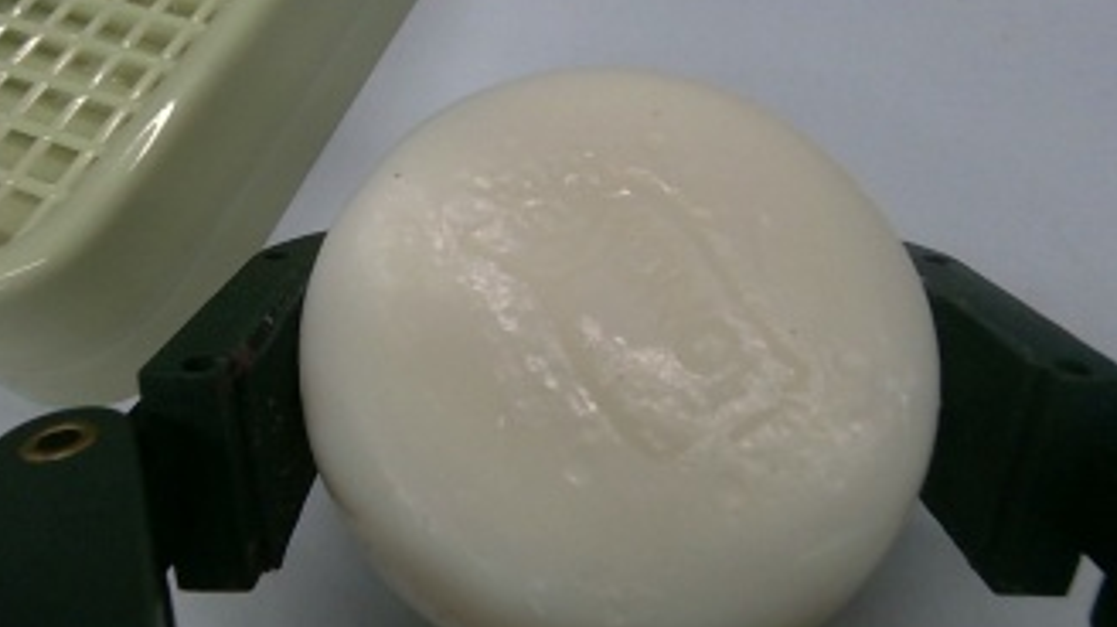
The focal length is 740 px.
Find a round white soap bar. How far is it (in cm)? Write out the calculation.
Position in the image: (618, 349)
Endpoints: (304, 368), (934, 368)
Size in the image = 934 - 304 = 630 px
Physical size: about 6.0 cm
Depth = focal length * physical size / size in the image = 740 * 6.0 / 630 = 7.0 cm
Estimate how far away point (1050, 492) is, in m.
0.068
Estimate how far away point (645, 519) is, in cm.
6.2
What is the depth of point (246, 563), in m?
0.069
